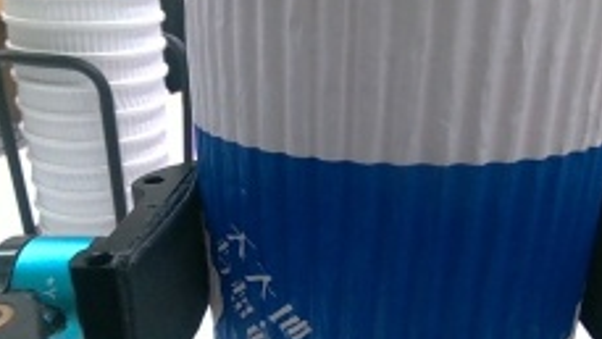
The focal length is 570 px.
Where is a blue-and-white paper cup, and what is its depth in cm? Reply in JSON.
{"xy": [408, 32], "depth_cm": 6.0}
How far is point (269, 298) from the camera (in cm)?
7.6
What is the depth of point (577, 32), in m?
0.07
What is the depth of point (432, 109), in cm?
6.3
